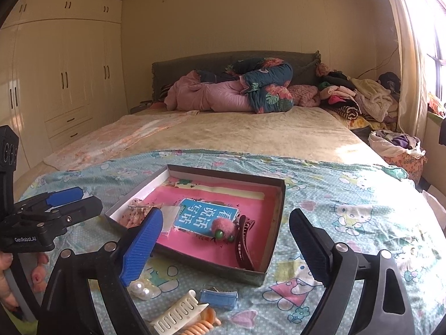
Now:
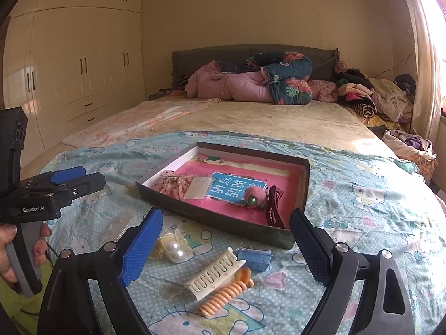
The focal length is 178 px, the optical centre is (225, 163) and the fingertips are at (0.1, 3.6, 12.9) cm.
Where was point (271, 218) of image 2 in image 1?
[240, 253]
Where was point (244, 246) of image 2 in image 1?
[208, 287]
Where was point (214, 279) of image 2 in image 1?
[176, 321]
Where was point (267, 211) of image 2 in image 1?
[236, 244]
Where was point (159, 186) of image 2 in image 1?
[127, 219]
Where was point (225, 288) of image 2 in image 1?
[191, 328]
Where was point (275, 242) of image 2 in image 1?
[243, 280]
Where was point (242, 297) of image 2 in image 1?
out of view
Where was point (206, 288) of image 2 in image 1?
[170, 329]
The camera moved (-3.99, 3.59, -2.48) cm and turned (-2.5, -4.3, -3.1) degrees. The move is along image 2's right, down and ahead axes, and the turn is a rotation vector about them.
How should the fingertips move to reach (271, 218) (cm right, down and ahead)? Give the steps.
In image 1: (240, 253)
Lens distortion: too large to triangulate
Depth by eye: about 26.2 cm
Right of the camera: about 7.3 cm
Down from the camera: about 8.7 cm
From the fingertips = (right, down, depth) - fingertips = (7.3, 8.7, 26.2) - (0.1, 3.6, 12.9) = (7.2, 5.1, 13.3) cm
If I closed now, would that point be between the fingertips? no
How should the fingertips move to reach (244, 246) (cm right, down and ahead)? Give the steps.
In image 1: (208, 287)
Lens distortion: too large to triangulate
Depth by eye: about 23.3 cm
Right of the camera: about 2.7 cm
Down from the camera: about 11.9 cm
From the fingertips = (right, down, depth) - fingertips = (2.7, 11.9, 23.3) - (0.1, 3.6, 12.9) = (2.6, 8.3, 10.4) cm
If I closed now, would that point be between the fingertips? no
